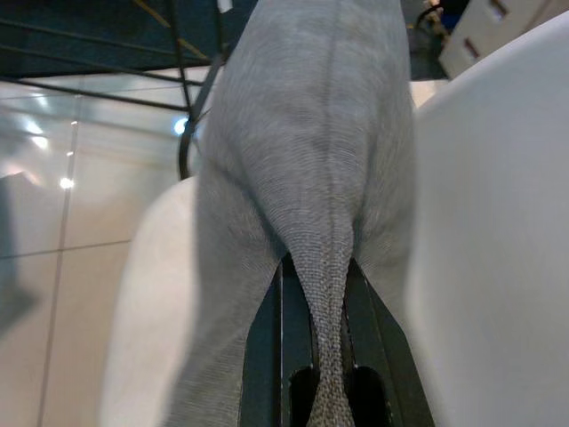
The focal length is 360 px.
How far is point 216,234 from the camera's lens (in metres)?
0.15

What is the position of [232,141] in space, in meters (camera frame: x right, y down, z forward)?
(-0.019, -0.025, 0.138)

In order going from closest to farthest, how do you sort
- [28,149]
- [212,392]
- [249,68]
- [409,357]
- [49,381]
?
[409,357] < [212,392] < [249,68] < [49,381] < [28,149]

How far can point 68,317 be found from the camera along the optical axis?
2.610 feet

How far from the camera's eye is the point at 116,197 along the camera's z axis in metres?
0.95

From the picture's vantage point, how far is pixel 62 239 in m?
0.89

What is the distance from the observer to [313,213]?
8.9 centimetres

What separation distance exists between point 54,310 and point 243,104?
2.861ft

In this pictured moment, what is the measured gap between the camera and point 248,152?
12.3 centimetres

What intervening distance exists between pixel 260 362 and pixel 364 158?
0.07m

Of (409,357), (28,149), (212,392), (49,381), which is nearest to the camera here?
(409,357)

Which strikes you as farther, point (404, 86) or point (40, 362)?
point (40, 362)

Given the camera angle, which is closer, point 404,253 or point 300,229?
point 300,229

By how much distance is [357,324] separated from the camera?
72 millimetres

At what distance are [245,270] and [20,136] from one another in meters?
1.20

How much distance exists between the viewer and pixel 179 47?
0.76 metres

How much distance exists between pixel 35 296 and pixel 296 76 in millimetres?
929

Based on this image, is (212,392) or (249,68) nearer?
(212,392)

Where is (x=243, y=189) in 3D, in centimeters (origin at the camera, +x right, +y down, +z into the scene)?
(-1.4, -0.6, 12.8)

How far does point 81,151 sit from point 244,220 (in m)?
1.07

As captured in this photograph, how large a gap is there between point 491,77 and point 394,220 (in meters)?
0.22

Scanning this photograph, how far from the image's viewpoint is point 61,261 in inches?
33.79

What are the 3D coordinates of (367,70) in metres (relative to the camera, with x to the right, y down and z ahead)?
(0.035, -0.056, 0.147)
